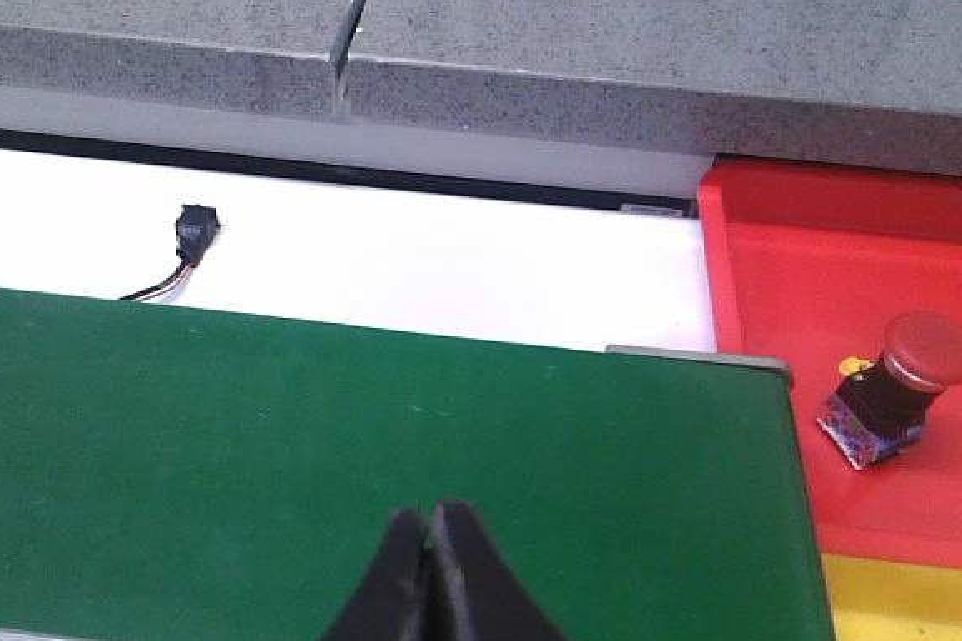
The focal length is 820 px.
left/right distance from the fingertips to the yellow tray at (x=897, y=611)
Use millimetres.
Right: 195 millimetres
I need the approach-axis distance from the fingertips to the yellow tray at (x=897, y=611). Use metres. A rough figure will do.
0.19 metres
